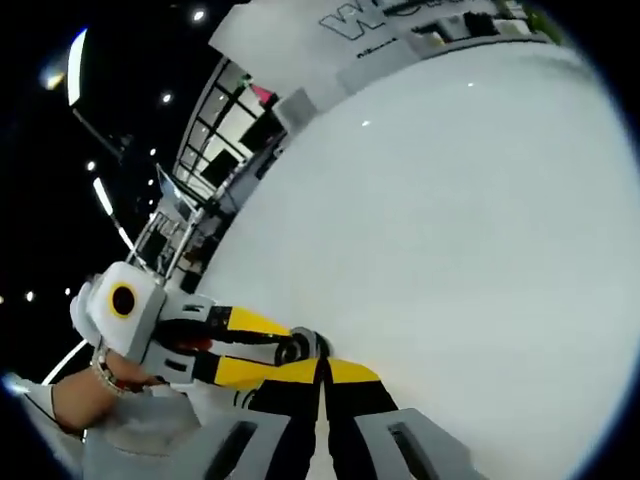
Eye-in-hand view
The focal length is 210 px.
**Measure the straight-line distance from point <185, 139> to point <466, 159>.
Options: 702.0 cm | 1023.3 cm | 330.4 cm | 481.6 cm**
481.6 cm

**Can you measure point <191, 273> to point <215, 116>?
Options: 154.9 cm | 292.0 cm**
292.0 cm

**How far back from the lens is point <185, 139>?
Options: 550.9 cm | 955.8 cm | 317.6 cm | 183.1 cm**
317.6 cm

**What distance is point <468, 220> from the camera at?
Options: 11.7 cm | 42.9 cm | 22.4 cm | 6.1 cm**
11.7 cm

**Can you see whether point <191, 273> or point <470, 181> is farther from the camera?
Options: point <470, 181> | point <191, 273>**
point <191, 273>

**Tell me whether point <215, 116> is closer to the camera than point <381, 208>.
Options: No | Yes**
No

